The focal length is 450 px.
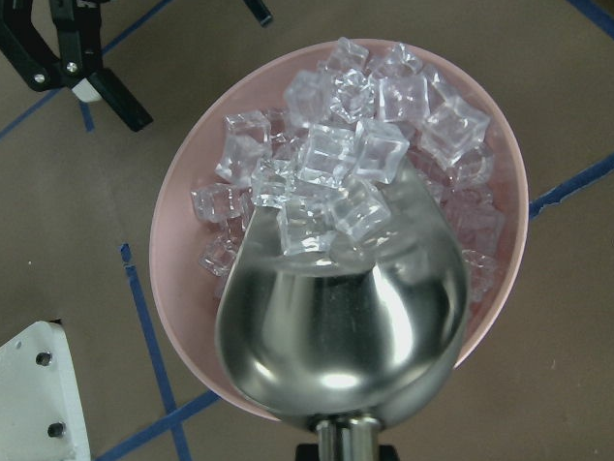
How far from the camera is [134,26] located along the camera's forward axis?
0.495m

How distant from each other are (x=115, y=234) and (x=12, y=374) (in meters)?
0.150

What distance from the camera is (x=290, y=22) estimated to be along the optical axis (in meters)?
0.405

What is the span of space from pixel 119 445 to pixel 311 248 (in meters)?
0.294

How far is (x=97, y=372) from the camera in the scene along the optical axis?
373 mm

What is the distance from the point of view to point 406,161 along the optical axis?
0.571 feet

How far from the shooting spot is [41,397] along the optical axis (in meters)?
0.374

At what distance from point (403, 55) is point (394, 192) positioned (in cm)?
10.7

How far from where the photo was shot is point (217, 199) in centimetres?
28.2

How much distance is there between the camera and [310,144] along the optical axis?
18.4 centimetres

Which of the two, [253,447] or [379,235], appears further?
[253,447]

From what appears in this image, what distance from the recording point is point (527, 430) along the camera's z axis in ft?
0.803

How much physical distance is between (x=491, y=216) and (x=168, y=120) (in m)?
0.322

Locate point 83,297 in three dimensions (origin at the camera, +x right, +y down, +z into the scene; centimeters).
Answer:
(-20.1, 6.1, 40.4)

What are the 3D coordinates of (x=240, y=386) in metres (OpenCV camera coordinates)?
(-0.019, 0.045, 0.130)

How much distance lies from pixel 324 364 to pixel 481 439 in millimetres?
181

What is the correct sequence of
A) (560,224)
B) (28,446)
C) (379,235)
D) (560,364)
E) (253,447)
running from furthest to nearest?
(28,446), (253,447), (560,224), (560,364), (379,235)

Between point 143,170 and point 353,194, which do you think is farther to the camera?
point 143,170

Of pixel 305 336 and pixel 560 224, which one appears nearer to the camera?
pixel 305 336

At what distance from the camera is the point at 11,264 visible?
0.458 m

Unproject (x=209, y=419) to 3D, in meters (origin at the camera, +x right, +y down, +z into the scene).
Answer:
(-0.070, 0.136, 0.321)

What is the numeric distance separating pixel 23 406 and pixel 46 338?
0.057 meters

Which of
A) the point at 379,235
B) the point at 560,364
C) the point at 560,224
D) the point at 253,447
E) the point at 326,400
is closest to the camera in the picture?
the point at 326,400
